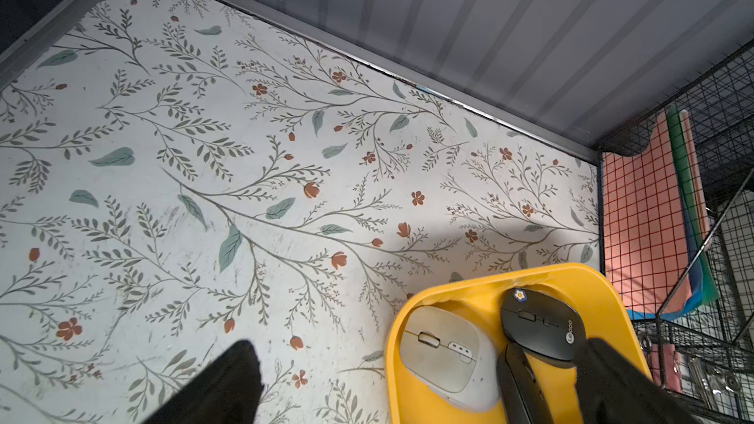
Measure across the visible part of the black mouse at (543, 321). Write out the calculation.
Real size ≈ 5.7 cm
Opposite edges: (530, 353), (554, 297)
Size in pixels = sqrt((554 - 530)^2 + (353 - 297)^2) = 61 px
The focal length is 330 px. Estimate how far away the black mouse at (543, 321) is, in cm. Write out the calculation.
Depth = focal length * real size / size in pixels = 330 * 5.7 / 61 = 30.8 cm
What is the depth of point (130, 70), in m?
0.341
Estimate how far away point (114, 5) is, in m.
0.365
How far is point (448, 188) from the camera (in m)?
0.397
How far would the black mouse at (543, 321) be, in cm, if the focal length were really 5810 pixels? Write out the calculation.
Depth = focal length * real size / size in pixels = 5810 * 5.7 / 61 = 542.9 cm
